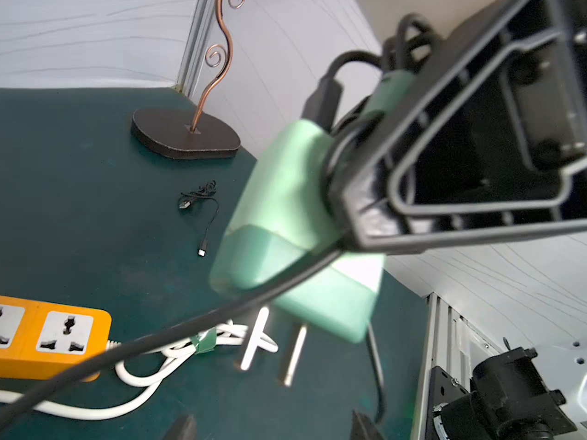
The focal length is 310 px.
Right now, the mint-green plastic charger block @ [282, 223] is 6.2 centimeters from the gripper tips.
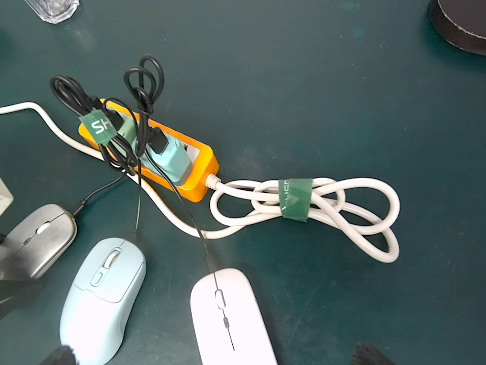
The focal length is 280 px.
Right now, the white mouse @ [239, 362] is 15.3 centimeters from the gripper tips.
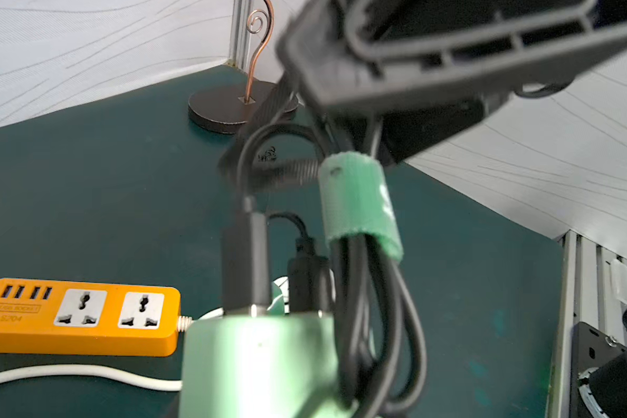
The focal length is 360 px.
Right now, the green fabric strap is 5.8 centimeters from the gripper tips.
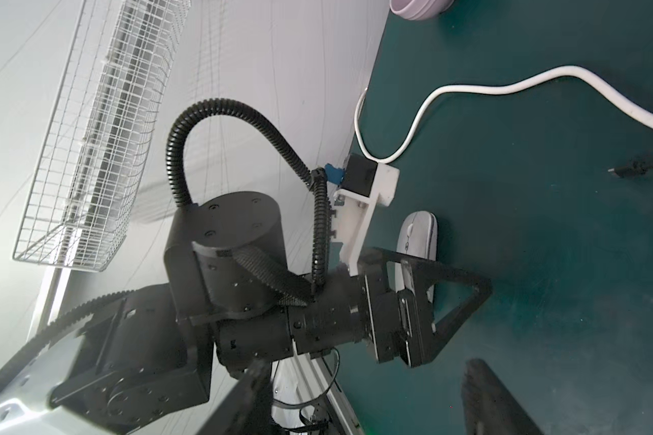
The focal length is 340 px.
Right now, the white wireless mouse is 29.9 centimeters from the gripper tips.
